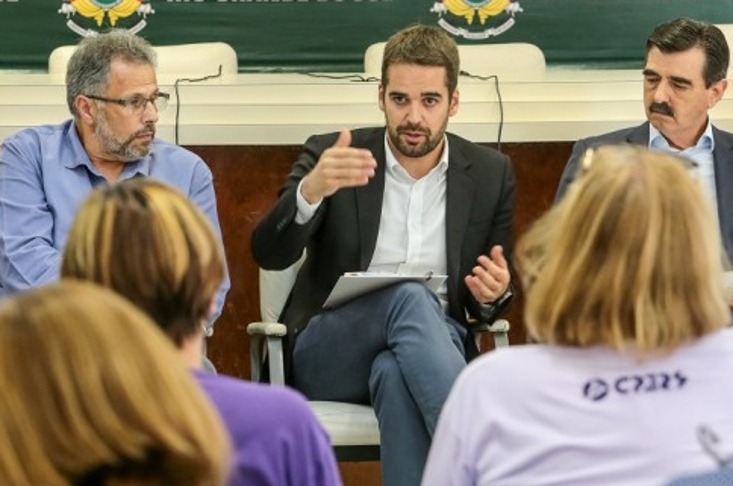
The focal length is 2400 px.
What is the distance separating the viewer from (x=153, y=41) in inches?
389

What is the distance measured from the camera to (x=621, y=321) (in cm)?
324

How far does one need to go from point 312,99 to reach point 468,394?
13.4 ft

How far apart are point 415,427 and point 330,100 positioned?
6.09 ft

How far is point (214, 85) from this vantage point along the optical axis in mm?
7302

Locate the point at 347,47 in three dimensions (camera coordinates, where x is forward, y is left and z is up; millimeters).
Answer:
(9893, 78, 804)

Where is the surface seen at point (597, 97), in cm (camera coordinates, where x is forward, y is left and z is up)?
(743, -71, 45)

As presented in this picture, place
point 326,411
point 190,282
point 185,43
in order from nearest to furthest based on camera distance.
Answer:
point 190,282 → point 326,411 → point 185,43

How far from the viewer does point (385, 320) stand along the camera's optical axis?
19.5 feet

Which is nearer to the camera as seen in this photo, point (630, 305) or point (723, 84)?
point (630, 305)

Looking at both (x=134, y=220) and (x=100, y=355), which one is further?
(x=134, y=220)

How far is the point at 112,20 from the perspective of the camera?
9800 mm

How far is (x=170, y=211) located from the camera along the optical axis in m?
3.13

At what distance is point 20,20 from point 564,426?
687 centimetres

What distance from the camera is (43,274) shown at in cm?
606

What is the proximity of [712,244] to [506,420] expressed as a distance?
1.28 ft

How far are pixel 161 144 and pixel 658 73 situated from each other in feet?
4.81

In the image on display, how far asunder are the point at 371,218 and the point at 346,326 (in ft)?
1.77

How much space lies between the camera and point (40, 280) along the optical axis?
606 cm

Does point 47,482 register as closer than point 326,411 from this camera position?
Yes

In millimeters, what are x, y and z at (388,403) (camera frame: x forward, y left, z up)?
(5767, -53, -385)

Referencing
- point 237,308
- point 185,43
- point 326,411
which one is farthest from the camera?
point 185,43

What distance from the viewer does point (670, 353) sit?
327 cm
